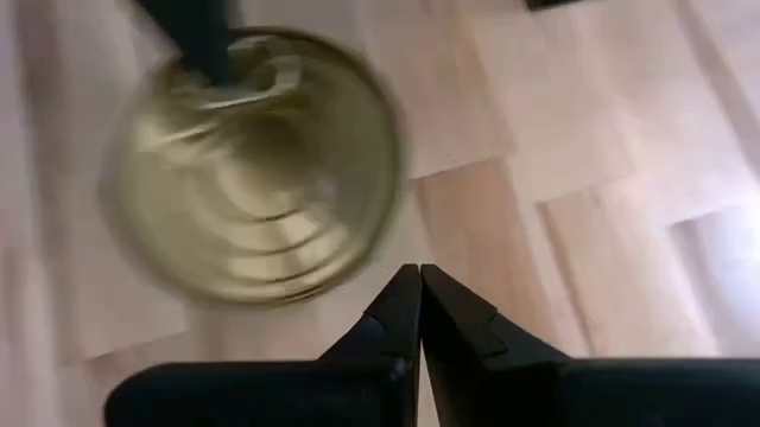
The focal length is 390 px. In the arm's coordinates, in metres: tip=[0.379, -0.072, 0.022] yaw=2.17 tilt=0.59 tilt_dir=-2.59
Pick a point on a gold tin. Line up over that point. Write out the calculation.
Gold tin: at (254, 171)
Spot straight below the gripper: (414, 284)
Error right in the image ~ -0.059 m
Error up in the image ~ 0.041 m
Image right, in the arm's axes = (cos(yaw), sin(yaw)) = (cos(2.17), sin(2.17)) = (-0.564, 0.826)
Image up, in the arm's axes = (-sin(yaw), cos(yaw)) = (-0.826, -0.564)
Move = error right * image right + error up * image up = -0.059 * (-0.564, 0.826) + 0.041 * (-0.826, -0.564) = (-0.001, -0.072) m
Goal = tip + move = (0.379, -0.072) + (-0.001, -0.072) = (0.378, -0.144) m
Distance to move = sqrt((-0.001)**2 + (-0.072)**2) = 0.072 m
Lined up already (within 0.02 m)? 0.072 >= 0.02, so no
